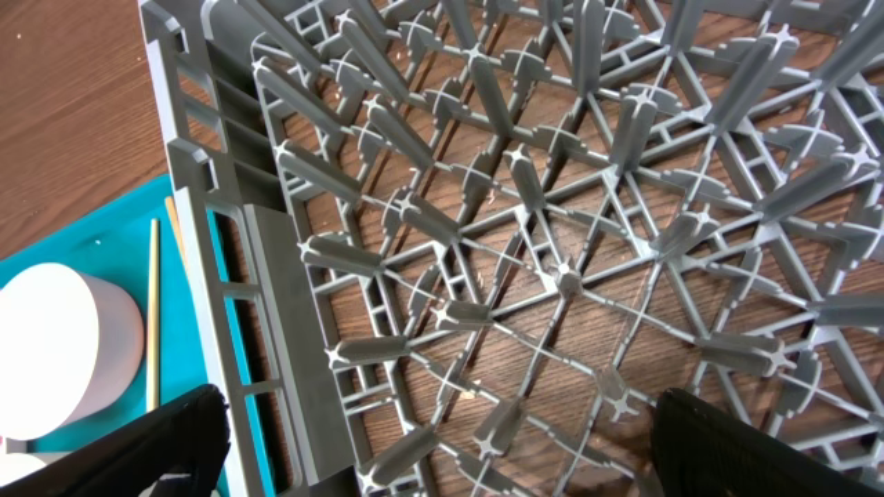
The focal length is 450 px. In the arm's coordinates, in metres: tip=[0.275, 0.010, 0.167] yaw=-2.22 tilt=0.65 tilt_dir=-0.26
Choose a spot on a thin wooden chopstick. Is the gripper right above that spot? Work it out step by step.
Thin wooden chopstick: pixel (155, 222)
Where the gripper would land: (520, 354)
Gap right in the picture ≈ -0.287 m
Gap up in the picture ≈ 0.094 m
Picture right, in the arm's axes = (cos(yaw), sin(yaw)) = (cos(-2.22), sin(-2.22)) = (-0.605, -0.797)
Picture up, in the arm's axes = (-sin(yaw), cos(yaw)) = (0.797, -0.605)
Move = gap right · picture right + gap up · picture up = -0.287 · (-0.605, -0.797) + 0.094 · (0.797, -0.605) = (0.249, 0.172) m
Goal = tip + move = (0.275, 0.010) + (0.249, 0.172) = (0.524, 0.182) m
Length of the move = √(0.249² + 0.172²) = 0.303 m
Lined up (within 0.02 m)? 0.303 ≥ 0.02, so no
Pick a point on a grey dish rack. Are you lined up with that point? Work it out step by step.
Grey dish rack: pixel (228, 105)
Where the gripper would land: (520, 354)
Gap right in the picture ≈ -0.188 m
Gap up in the picture ≈ 0.161 m
Picture right, in the arm's axes = (cos(yaw), sin(yaw)) = (cos(-2.22), sin(-2.22)) = (-0.605, -0.797)
Picture up, in the arm's axes = (-sin(yaw), cos(yaw)) = (0.797, -0.605)
Move = gap right · picture right + gap up · picture up = -0.188 · (-0.605, -0.797) + 0.161 · (0.797, -0.605) = (0.242, 0.052) m
Goal = tip + move = (0.275, 0.010) + (0.242, 0.052) = (0.517, 0.062) m
Length of the move = √(0.242² + 0.052²) = 0.248 m
Lined up (within 0.02 m)? 0.248 ≥ 0.02, so no
